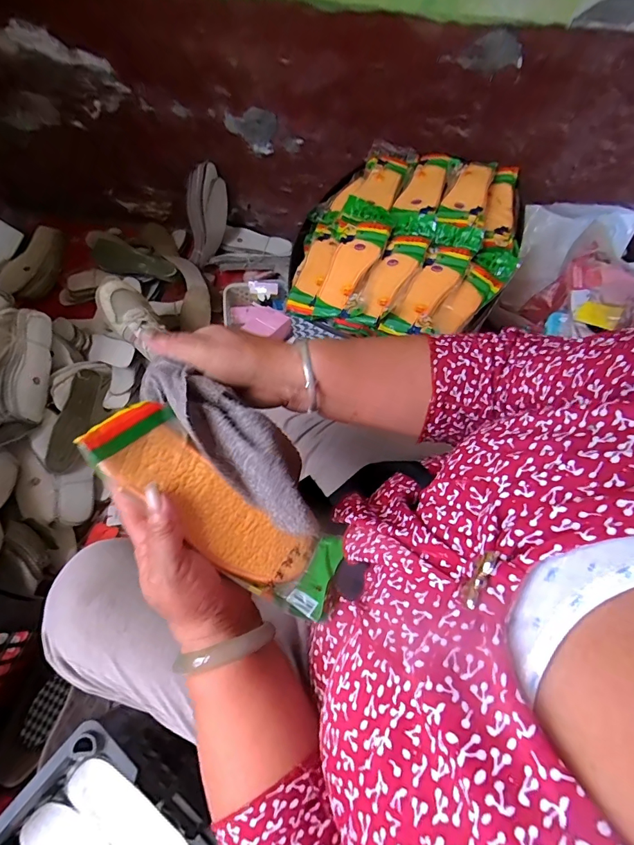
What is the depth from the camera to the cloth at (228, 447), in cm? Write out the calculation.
Edge pixels: (147, 366), (318, 530)
Physical size across the view ≈ 18.1 cm
Apparent size = √((318 − 147)² + (530 − 366)²) = 237 px
Focal length ≈ 410 px
Distance from the camera = focal length × physical size / apparent size = 410 × 18.1 / 237 = 31.3 cm
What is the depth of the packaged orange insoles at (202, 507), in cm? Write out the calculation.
Edge pixels: (101, 421), (327, 597)
Physical size across the view ≈ 20.9 cm
Apparent size = √((327 − 101)² + (597 − 421)²) = 286 px
Distance from the camera = focal length × physical size / apparent size = 410 × 20.9 / 286 = 30.0 cm
